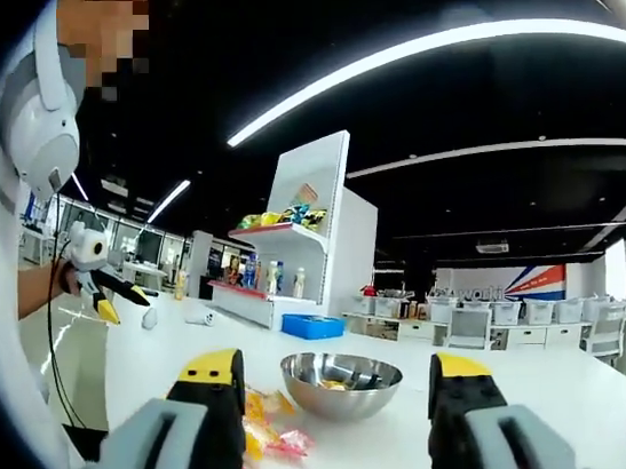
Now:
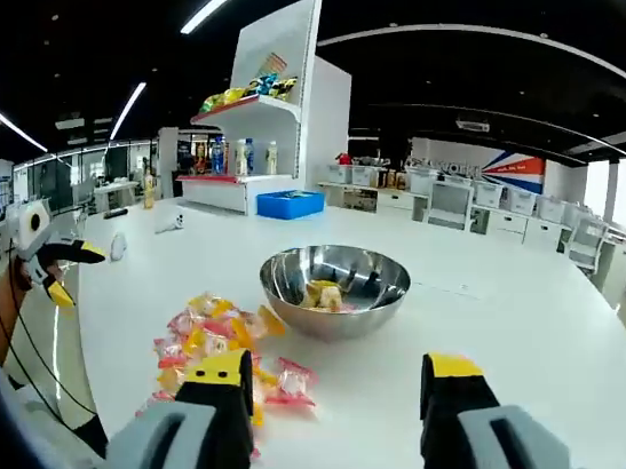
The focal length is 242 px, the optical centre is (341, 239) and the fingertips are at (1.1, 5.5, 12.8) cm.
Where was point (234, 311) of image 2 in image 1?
[252, 390]
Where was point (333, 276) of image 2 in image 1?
[341, 378]
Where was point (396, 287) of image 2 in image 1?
[392, 383]
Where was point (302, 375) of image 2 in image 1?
[301, 435]
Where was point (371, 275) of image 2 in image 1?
[373, 375]
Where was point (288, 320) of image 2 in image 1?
[299, 399]
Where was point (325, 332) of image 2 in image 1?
[328, 406]
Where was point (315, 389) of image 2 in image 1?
[314, 451]
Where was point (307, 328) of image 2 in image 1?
[313, 405]
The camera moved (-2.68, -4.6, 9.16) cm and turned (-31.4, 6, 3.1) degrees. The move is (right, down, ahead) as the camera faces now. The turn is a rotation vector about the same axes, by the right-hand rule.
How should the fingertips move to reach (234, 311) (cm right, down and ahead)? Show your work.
Match in image 1: (252, 390)
Lens distortion: too large to triangulate
Depth by eye ≈ 32.0 cm
Right of the camera ≈ -15.9 cm
Down from the camera ≈ 10.7 cm
From the fingertips = (right, down, depth) - fingertips = (-15.9, 10.7, 32.0) - (1.1, 5.5, 12.8) = (-17.0, 5.2, 19.2) cm
Would the fingertips close on that exact spot? no
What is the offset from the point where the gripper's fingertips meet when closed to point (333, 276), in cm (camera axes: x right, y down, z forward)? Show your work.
Match in image 1: (341, 378)
Lens distortion: too large to triangulate
Depth by eye ≈ 38.5 cm
Right of the camera = (x - centre x) × depth / focal length = (333 - 341) × 38.5 / 242 = -1.3 cm
Down from the camera = (y - centre y) × depth / focal length = (276 - 239) × 38.5 / 242 = 5.9 cm
From the fingertips = (right, down, depth) - fingertips = (-1.3, 5.9, 38.5) - (1.1, 5.5, 12.8) = (-2.4, 0.4, 25.7) cm
Would the fingertips close on that exact spot? no
